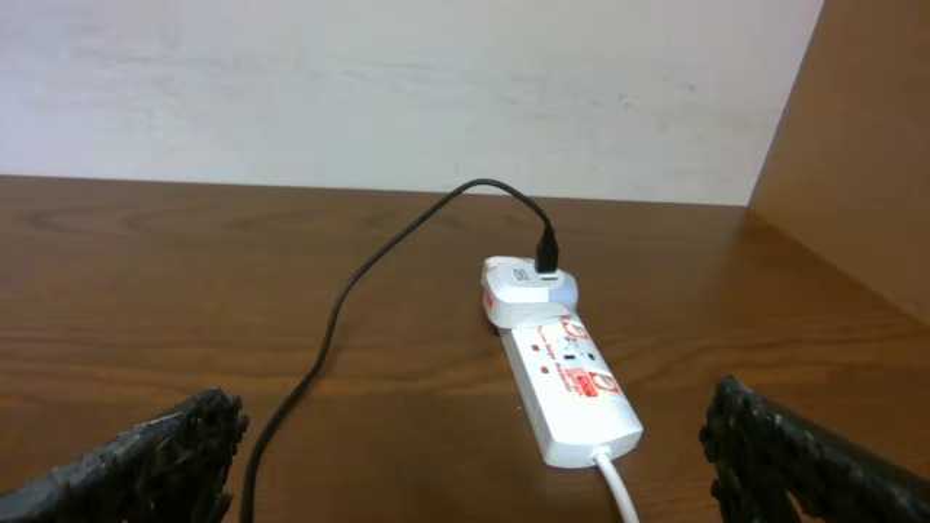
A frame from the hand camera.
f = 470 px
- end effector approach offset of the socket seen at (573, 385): 6.7 in
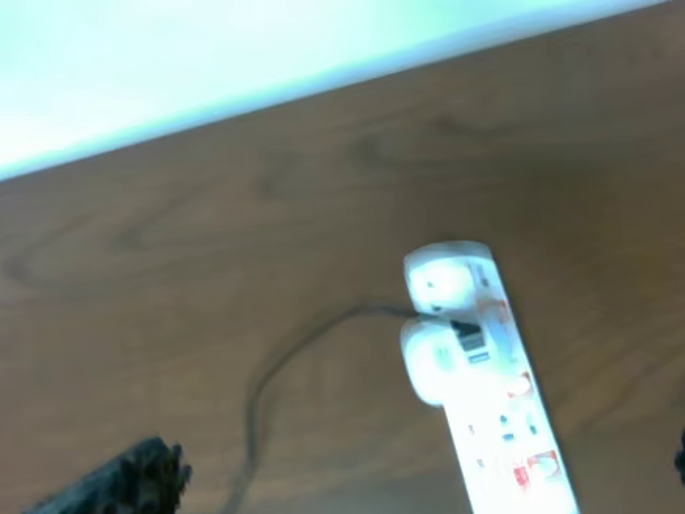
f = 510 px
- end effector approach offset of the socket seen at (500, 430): 7.9 in
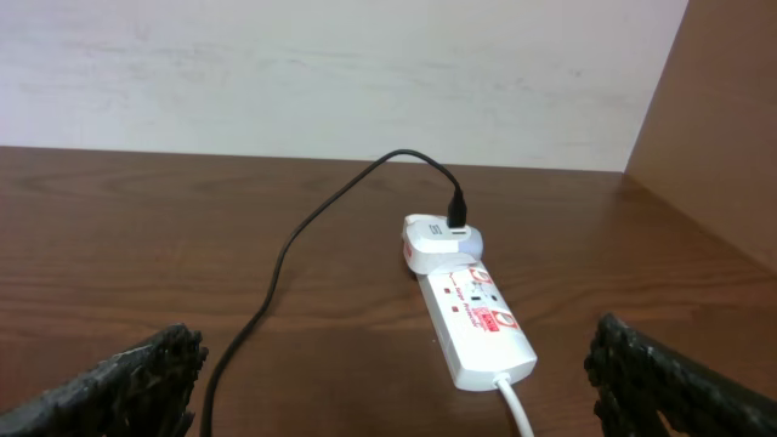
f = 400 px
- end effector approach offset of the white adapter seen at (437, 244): 9.2 in
